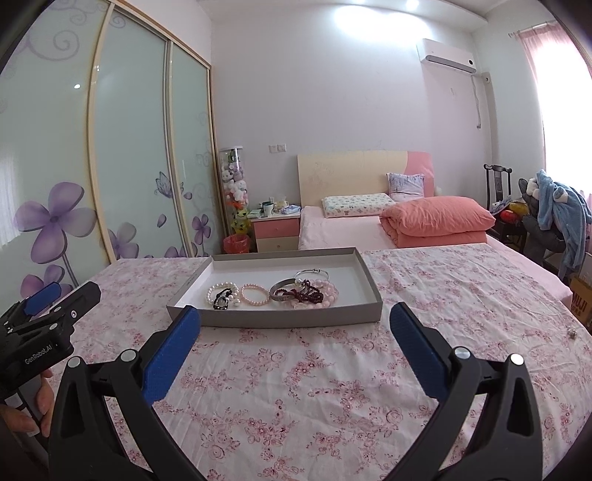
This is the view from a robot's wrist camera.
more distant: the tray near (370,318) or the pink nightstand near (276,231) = The pink nightstand.
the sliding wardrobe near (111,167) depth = 0.89m.
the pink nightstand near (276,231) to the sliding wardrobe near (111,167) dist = 1.53m.
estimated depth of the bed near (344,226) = 1.67m.
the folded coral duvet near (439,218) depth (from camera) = 1.11m.
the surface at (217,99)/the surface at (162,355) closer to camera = The surface at (162,355).
